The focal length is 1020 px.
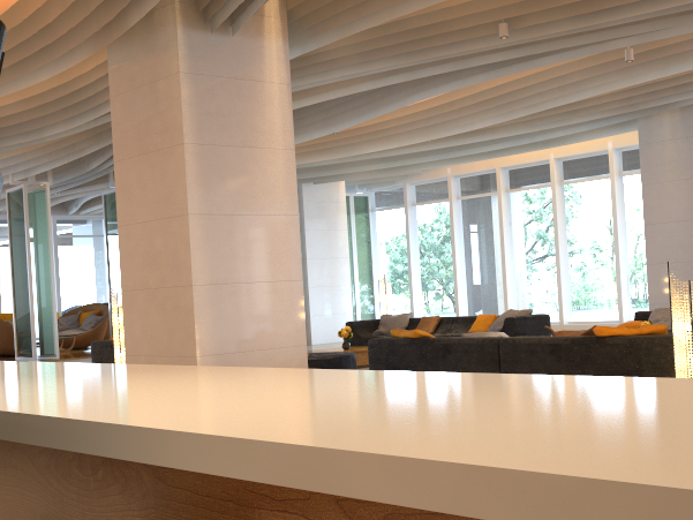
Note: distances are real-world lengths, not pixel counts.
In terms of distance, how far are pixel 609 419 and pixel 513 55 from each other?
1089cm

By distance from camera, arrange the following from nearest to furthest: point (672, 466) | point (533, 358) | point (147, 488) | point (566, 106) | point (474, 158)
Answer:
point (672, 466), point (147, 488), point (533, 358), point (566, 106), point (474, 158)

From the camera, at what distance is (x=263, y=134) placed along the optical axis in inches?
377

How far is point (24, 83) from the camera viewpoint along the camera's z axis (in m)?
11.0

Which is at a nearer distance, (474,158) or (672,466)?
(672,466)

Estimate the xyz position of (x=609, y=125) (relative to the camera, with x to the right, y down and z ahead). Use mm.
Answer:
(4419, -2265, 17237)

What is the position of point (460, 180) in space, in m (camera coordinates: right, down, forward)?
(2.50, -1.74, 22.42)

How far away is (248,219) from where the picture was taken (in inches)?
370

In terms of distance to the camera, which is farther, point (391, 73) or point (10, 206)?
point (10, 206)

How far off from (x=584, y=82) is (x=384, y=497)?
13655 millimetres

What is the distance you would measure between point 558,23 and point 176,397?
32.1 ft

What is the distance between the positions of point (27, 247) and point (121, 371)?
18.2m

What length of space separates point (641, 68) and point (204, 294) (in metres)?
6.63

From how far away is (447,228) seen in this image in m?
22.7

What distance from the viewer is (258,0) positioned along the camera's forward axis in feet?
27.9

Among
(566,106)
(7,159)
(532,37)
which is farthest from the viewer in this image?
(7,159)

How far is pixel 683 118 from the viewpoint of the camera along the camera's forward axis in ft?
50.8

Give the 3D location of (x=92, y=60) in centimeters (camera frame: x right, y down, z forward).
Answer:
(-289, -227, 1170)

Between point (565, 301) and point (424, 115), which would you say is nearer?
point (424, 115)

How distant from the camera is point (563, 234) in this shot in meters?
20.3

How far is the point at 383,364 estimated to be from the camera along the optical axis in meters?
10.9

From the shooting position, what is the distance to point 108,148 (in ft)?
53.5

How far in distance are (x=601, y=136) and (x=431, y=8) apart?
27.5 ft
